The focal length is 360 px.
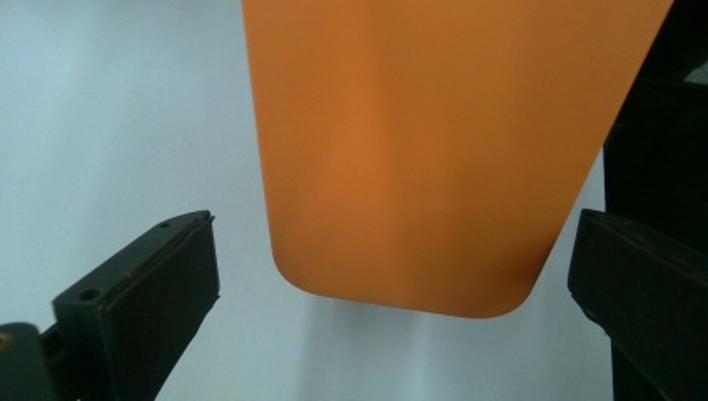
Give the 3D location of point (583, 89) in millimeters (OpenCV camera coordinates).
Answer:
(43, -21, 67)

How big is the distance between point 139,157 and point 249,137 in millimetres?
59

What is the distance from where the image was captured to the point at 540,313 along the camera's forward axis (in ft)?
0.486

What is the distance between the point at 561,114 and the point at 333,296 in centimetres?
7.8

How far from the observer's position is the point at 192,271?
0.251ft

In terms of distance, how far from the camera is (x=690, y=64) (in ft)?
1.153

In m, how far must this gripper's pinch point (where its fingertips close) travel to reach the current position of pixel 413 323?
0.061

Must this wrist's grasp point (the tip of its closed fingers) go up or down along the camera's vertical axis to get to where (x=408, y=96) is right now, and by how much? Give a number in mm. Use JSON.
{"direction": "up", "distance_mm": 28}

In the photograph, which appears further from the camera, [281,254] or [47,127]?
[47,127]

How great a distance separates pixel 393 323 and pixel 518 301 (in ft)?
0.213

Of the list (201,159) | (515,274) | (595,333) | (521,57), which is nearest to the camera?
(521,57)

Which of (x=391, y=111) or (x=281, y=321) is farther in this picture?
(x=281, y=321)

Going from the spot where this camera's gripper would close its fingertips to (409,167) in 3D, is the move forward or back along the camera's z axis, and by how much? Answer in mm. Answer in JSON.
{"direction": "back", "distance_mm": 32}

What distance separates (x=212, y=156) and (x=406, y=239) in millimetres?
127

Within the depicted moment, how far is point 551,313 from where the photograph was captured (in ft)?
0.484

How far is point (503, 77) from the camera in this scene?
0.068m

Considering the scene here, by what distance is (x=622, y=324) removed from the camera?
0.067 metres

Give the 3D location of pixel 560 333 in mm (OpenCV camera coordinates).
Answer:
(83, 54, 145)

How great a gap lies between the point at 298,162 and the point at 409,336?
0.099 metres

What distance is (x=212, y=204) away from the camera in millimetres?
176

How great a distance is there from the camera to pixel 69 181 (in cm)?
18.7

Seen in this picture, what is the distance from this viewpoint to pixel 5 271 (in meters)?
0.177

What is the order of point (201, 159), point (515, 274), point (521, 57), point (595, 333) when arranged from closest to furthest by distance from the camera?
point (521, 57)
point (515, 274)
point (595, 333)
point (201, 159)

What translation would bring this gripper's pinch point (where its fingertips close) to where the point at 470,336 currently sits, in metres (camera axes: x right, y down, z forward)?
(0.038, 0.049, 0.035)

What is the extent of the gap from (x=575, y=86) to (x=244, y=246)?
0.144 m

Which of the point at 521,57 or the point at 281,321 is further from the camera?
the point at 281,321

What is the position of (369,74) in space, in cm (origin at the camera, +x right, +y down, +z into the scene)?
(0.3, -2.5, 7.1)
